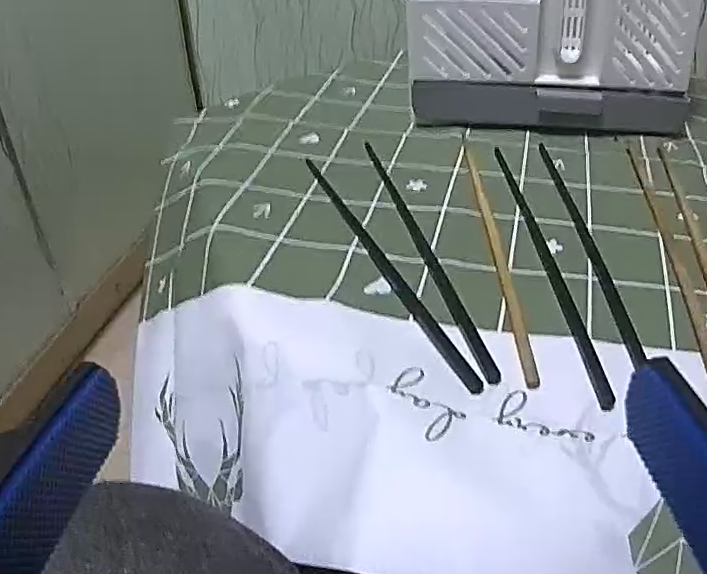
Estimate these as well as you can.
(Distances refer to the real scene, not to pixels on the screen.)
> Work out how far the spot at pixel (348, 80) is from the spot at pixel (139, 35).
51.8 cm
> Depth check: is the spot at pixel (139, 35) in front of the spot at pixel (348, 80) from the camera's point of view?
No
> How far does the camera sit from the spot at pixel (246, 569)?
21.4 cm
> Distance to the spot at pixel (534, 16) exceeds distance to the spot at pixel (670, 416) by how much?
32.6 cm
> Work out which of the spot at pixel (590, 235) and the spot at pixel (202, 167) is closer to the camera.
The spot at pixel (590, 235)
